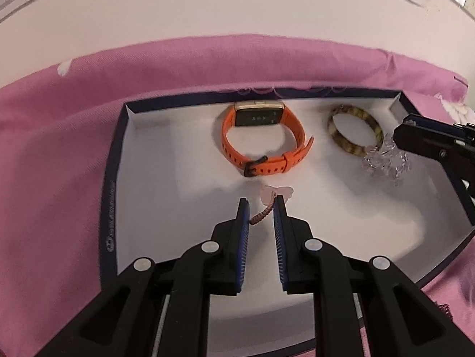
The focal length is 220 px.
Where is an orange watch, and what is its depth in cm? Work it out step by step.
Position in the image: (246, 113)
Edges: (231, 107), (291, 167)
Size in pixels = √((291 − 231)² + (167 − 107)²) = 85 px
True size ≈ 6.7 cm
Depth = focal length × true size ÷ size in pixels = 220 × 6.7 ÷ 85 = 17.3 cm
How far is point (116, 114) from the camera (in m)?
0.169
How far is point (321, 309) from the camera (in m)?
0.050
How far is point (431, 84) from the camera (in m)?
0.319
